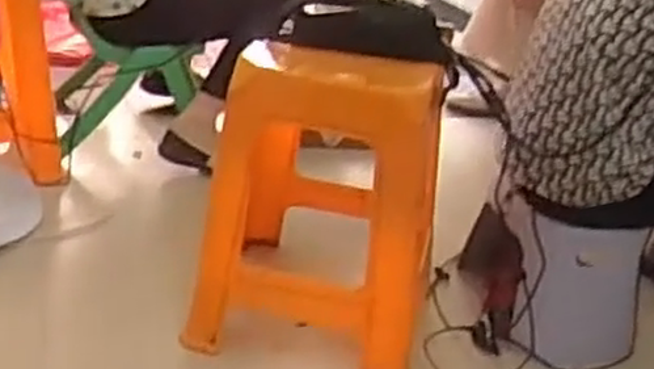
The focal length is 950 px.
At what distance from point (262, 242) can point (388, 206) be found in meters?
0.53

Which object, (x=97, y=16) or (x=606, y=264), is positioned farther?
(x=97, y=16)

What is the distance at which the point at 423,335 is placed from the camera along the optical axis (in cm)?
163.1

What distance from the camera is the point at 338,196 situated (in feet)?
5.81

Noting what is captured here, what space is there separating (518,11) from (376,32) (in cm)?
95.0

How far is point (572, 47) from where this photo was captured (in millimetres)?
1496

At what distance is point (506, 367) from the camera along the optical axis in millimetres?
1535

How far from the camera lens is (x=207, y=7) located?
2032 mm

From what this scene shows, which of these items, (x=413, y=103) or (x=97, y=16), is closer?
(x=413, y=103)

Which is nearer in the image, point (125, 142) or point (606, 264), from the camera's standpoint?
point (606, 264)

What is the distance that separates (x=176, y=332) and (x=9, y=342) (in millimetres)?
269

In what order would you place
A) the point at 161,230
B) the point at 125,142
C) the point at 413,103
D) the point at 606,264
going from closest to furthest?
the point at 413,103 → the point at 606,264 → the point at 161,230 → the point at 125,142

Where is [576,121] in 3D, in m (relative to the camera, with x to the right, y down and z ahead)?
(0.391, -0.098, 1.491)

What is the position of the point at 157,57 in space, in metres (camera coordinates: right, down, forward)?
(-0.380, -0.285, 2.138)

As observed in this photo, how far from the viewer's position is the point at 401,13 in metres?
1.56

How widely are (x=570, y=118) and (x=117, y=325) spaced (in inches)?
32.59

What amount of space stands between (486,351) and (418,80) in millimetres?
491

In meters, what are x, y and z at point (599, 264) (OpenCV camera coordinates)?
(0.464, 0.137, 1.609)

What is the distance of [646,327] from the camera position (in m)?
1.66

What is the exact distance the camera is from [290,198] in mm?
1832

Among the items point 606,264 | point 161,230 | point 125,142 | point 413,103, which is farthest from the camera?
point 125,142

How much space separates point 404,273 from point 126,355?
1.569 ft

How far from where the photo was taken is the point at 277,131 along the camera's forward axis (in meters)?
1.75
